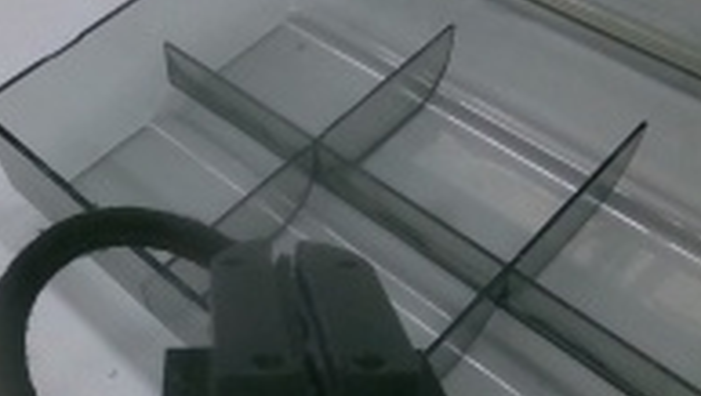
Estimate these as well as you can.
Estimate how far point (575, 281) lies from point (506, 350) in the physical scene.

2.9 cm

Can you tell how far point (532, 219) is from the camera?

22.4 cm

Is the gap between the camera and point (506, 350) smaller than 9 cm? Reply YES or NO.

NO

